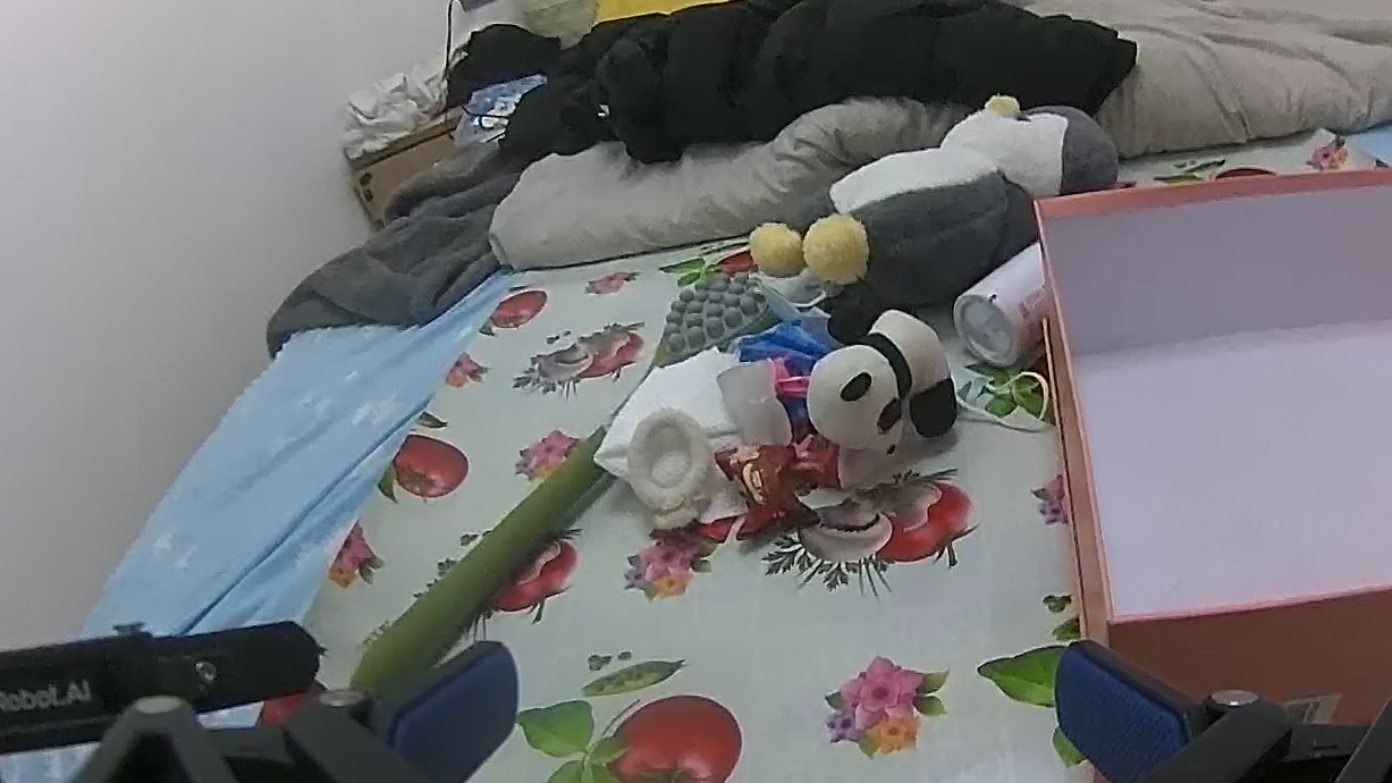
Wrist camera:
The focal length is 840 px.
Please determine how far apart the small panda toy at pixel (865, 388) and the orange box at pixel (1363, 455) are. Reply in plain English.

I get 30.0 centimeters.

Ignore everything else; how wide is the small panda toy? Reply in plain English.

Around 6.3 centimeters across.

